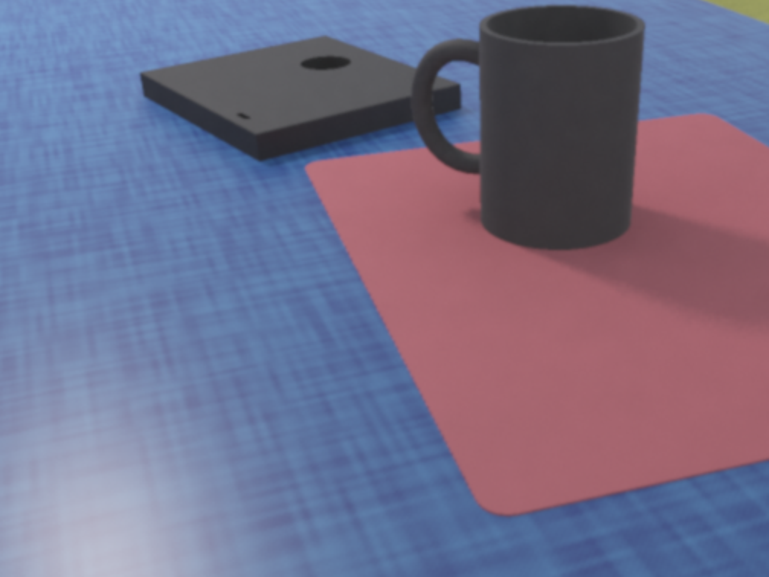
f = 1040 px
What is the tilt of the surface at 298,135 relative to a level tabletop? Approx. 90 degrees.
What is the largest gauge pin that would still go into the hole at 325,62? Approx. 32 millimeters.
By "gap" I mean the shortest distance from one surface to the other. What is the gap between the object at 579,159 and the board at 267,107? Approx. 98 millimeters.
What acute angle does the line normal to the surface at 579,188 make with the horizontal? Approx. 0 degrees.
